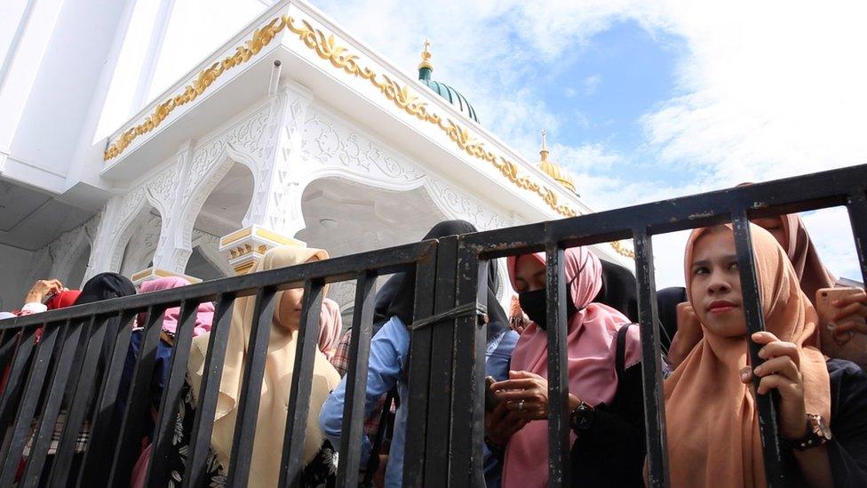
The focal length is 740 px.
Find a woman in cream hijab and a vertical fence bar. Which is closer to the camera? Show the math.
Woman in cream hijab: at (270, 388), depth ≈ 220.4 cm
Vertical fence bar: at (753, 350), depth ≈ 140.3 cm
Compare the depths: 140.3 < 220.4
Closer to the camera: vertical fence bar
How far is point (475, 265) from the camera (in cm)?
159.1
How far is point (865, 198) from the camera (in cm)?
136.6
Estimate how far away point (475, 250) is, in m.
1.600
